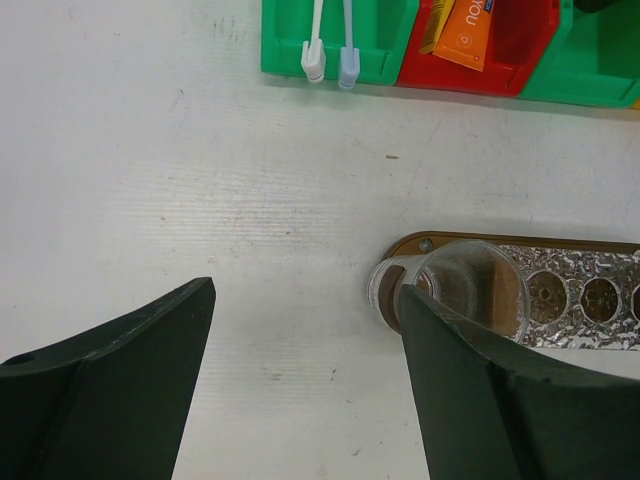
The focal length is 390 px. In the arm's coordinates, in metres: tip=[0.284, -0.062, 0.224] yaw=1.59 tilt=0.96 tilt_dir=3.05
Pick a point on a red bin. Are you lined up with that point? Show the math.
Red bin: pixel (523, 24)
Where the gripper would land if lowered straight down: (277, 278)
Error right in the image ≈ 0.211 m
Error up in the image ≈ 0.229 m
Image right, in the arm's axes = (cos(yaw), sin(yaw)) = (cos(1.59), sin(1.59)) = (-0.019, 1.000)
Image up, in the arm's axes = (-sin(yaw), cos(yaw)) = (-1.000, -0.019)
Move = error right × image right + error up × image up = 0.211 × (-0.019, 1.000) + 0.229 × (-1.000, -0.019) = (-0.233, 0.207) m
Goal = tip + move = (0.284, -0.062) + (-0.233, 0.207) = (0.051, 0.145) m
Distance to move = √((-0.233)² + 0.207²) = 0.312 m
Lined up (within 0.02 m)? 0.312 ≥ 0.02, so no
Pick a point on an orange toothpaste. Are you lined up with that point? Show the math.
Orange toothpaste: pixel (463, 40)
Where the gripper would land if lowered straight down: (277, 278)
Error right in the image ≈ 0.156 m
Error up in the image ≈ 0.211 m
Image right, in the arm's axes = (cos(yaw), sin(yaw)) = (cos(1.59), sin(1.59)) = (-0.019, 1.000)
Image up, in the arm's axes = (-sin(yaw), cos(yaw)) = (-1.000, -0.019)
Move = error right × image right + error up × image up = 0.156 × (-0.019, 1.000) + 0.211 × (-1.000, -0.019) = (-0.214, 0.152) m
Goal = tip + move = (0.284, -0.062) + (-0.214, 0.152) = (0.070, 0.090) m
Distance to move = √((-0.214)² + 0.152²) = 0.262 m
Lined up (within 0.02 m)? 0.262 ≥ 0.02, so no
